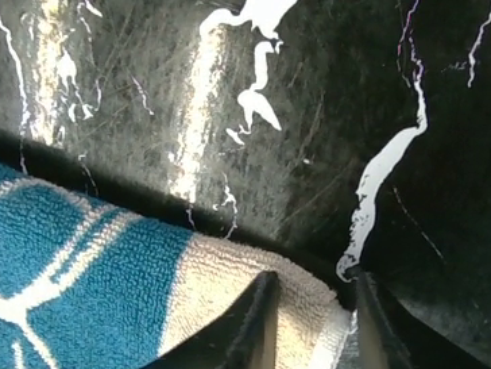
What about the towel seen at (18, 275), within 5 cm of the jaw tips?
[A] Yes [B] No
B
